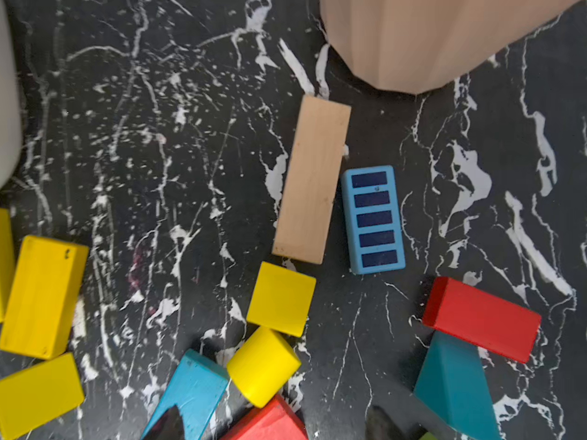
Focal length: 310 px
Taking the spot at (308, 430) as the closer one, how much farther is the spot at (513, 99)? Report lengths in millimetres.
38 mm
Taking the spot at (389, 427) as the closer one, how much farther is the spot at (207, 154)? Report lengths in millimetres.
115 mm
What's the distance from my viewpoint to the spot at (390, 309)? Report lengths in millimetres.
197 mm
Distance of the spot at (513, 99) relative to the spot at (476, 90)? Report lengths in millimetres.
26 mm
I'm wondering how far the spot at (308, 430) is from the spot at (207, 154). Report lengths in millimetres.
169 mm
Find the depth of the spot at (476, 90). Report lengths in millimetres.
219 mm
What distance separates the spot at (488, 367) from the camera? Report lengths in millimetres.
199 mm
